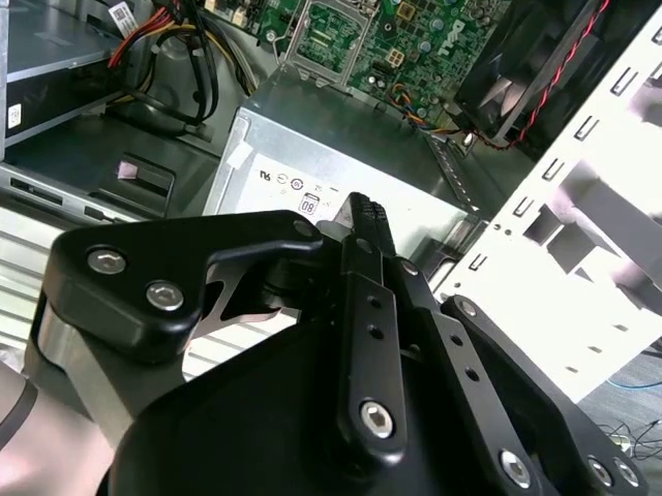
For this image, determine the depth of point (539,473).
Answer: 0.067 m.
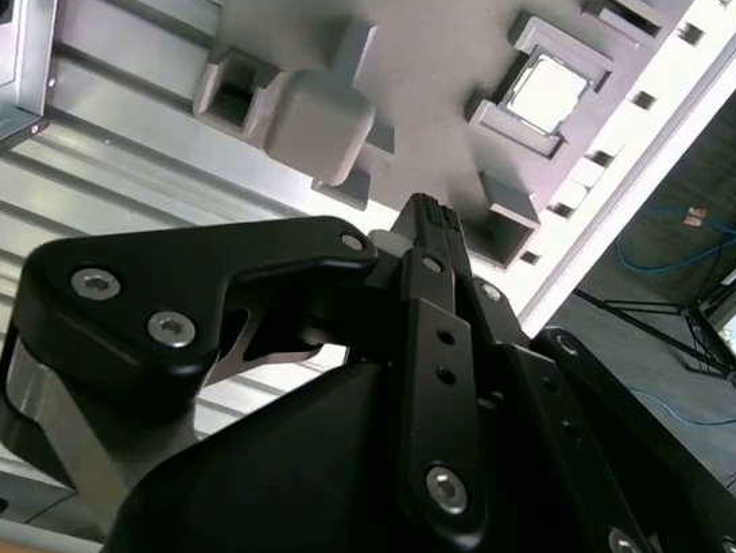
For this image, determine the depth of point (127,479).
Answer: 0.066 m.
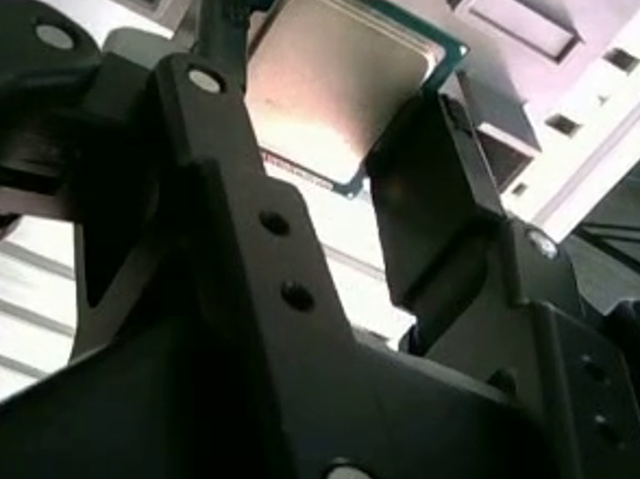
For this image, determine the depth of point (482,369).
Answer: 0.108 m.
